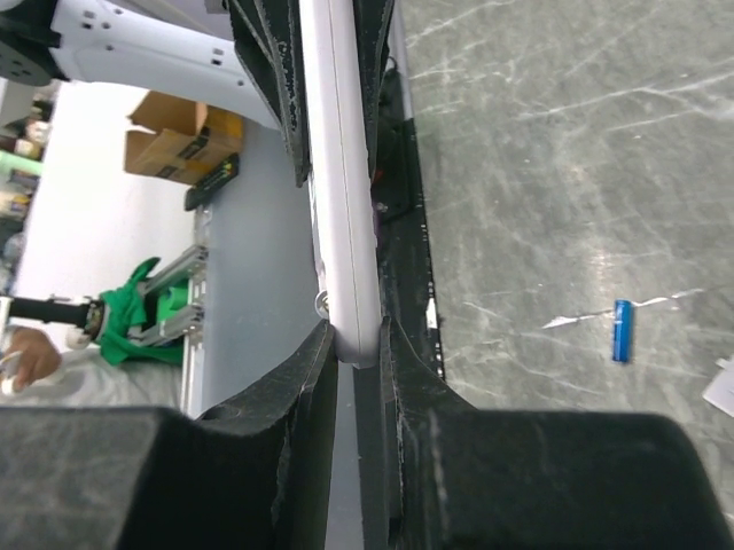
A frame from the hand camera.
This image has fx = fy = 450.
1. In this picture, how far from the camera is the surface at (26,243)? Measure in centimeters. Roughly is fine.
196
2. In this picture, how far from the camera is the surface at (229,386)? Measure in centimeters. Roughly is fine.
69
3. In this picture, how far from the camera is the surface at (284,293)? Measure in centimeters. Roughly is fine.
63
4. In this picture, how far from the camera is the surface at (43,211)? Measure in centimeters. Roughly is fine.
202
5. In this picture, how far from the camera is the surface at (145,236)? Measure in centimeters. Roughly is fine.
221
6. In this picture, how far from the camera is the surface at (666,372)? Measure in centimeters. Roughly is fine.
29
